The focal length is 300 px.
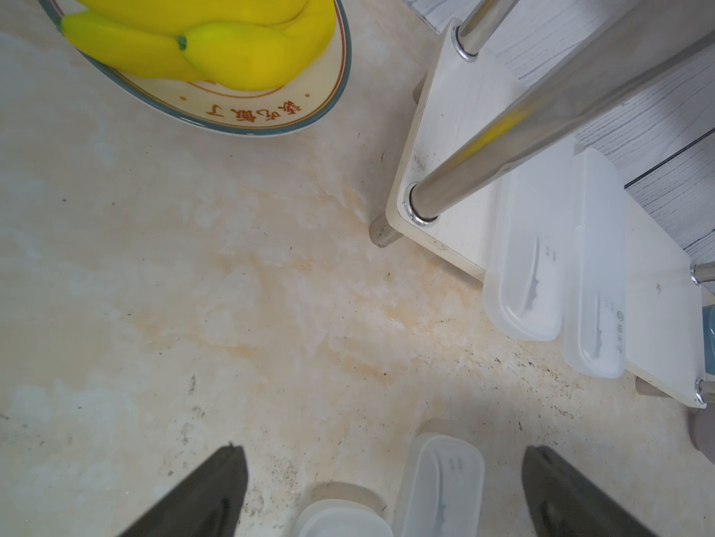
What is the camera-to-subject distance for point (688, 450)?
437 millimetres

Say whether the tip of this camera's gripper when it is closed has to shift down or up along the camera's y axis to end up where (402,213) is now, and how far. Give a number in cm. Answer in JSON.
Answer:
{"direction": "up", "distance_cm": 9.0}

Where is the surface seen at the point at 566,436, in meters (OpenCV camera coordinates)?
(0.243, 0.182, 0.324)

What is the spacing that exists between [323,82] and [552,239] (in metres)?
0.224

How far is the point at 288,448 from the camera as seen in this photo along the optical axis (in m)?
0.205

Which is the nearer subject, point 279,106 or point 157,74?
point 157,74

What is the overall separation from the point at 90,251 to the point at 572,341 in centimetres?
34.9

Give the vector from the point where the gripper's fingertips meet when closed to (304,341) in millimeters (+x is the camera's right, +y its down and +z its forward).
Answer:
(-45, -4, 132)

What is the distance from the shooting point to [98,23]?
16.5 centimetres

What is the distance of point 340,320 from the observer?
23.9cm

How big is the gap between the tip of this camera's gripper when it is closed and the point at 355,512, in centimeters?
16.6

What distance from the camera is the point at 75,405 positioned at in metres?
0.169

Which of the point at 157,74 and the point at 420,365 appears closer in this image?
the point at 157,74

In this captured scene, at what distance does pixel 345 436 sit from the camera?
22.3 cm

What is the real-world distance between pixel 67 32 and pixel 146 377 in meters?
0.173

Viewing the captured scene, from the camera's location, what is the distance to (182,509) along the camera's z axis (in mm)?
67

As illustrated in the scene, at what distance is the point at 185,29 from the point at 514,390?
0.375 m

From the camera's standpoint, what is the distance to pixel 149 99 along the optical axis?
19.1cm

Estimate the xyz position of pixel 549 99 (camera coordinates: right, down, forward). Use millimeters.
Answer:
(80, -65, 123)

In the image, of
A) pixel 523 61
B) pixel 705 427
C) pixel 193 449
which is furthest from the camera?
pixel 705 427

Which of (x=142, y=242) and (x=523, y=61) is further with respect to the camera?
(x=523, y=61)

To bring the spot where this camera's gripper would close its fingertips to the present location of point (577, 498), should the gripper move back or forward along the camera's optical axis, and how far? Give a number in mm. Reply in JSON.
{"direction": "back", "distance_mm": 31}

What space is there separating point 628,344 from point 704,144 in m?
0.316

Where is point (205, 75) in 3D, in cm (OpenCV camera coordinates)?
(-8.9, -10.6, 19.0)

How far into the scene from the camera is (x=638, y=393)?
40.0 cm

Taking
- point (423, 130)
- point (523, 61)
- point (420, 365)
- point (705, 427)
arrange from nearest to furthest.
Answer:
point (423, 130) < point (420, 365) < point (523, 61) < point (705, 427)
